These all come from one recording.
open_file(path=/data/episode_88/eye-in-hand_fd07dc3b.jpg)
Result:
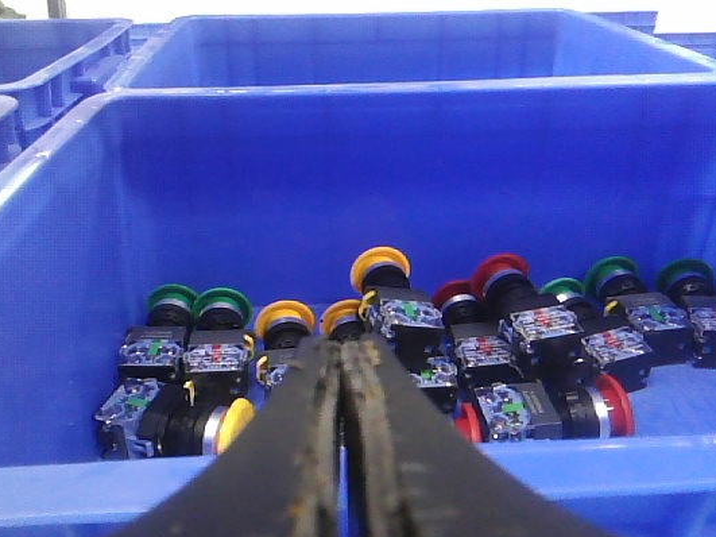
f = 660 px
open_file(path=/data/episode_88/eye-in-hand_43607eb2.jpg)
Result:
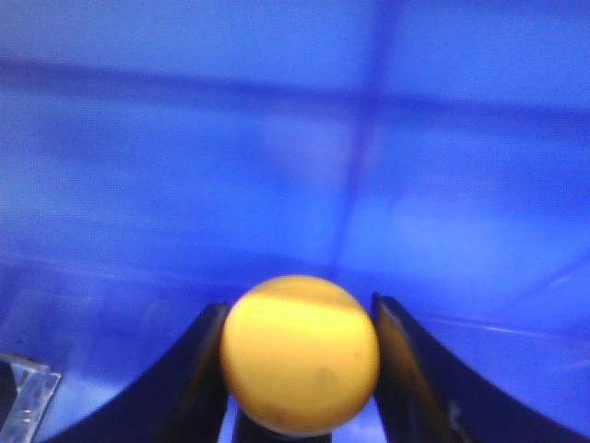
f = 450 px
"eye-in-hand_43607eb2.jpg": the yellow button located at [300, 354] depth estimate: 0.10 m
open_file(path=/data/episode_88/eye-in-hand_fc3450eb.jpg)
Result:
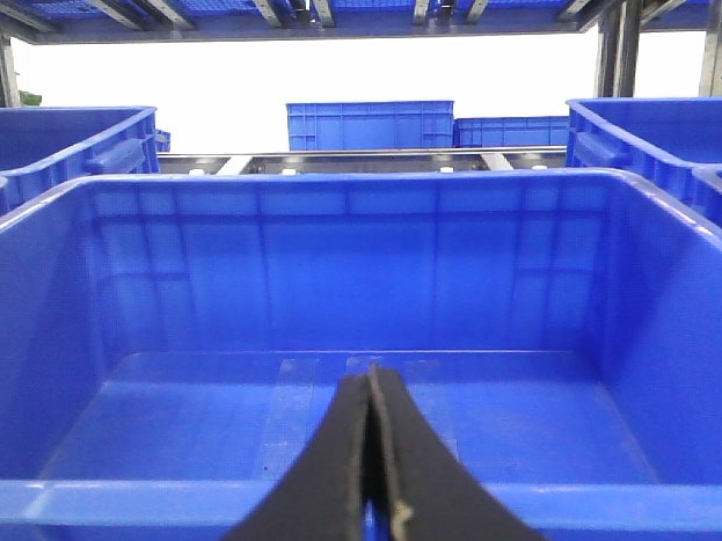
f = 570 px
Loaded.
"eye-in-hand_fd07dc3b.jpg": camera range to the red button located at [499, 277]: 0.42 m
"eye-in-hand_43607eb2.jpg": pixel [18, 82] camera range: 0.09 m
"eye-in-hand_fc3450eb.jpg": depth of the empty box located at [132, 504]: 0.17 m
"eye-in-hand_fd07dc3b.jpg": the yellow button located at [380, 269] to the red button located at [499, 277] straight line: 0.07 m
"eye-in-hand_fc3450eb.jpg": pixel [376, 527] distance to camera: 0.10 m
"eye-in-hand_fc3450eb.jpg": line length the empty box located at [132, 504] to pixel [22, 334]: 0.25 m
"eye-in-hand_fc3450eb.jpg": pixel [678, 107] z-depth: 0.74 m
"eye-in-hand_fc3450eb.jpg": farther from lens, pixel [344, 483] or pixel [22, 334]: pixel [22, 334]
